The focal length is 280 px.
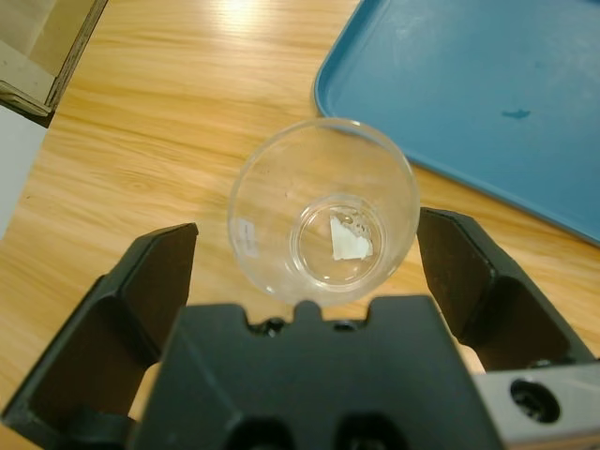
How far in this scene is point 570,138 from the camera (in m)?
0.158

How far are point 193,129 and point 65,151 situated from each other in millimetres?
141

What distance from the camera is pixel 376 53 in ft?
0.643

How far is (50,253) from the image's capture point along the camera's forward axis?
0.805 ft

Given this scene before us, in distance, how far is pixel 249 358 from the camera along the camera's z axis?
0.158 feet

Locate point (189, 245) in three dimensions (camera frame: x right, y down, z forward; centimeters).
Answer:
(-4.7, 0.1, 11.2)

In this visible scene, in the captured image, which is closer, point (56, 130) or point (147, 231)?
point (147, 231)

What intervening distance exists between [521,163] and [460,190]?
36 millimetres

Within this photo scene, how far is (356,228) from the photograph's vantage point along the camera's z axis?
0.575 feet

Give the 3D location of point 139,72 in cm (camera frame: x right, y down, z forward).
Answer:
(-15.3, -15.6, 25.3)

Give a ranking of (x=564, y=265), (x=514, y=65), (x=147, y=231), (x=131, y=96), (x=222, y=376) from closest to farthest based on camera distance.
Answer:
(x=222, y=376)
(x=564, y=265)
(x=514, y=65)
(x=147, y=231)
(x=131, y=96)

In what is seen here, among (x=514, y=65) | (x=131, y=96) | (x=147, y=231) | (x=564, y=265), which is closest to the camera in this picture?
(x=564, y=265)

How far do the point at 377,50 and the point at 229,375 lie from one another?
228 mm

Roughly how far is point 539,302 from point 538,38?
0.660ft

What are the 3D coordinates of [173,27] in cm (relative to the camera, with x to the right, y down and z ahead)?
(-12.1, -19.7, 25.2)

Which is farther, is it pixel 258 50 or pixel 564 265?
pixel 258 50

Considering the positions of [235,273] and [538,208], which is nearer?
[538,208]

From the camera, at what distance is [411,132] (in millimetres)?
182

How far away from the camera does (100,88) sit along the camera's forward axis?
262mm

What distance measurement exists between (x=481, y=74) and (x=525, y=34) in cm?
3.9

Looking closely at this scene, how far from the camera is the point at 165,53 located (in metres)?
0.249

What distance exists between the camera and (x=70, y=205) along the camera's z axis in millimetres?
248

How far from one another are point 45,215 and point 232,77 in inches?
8.44
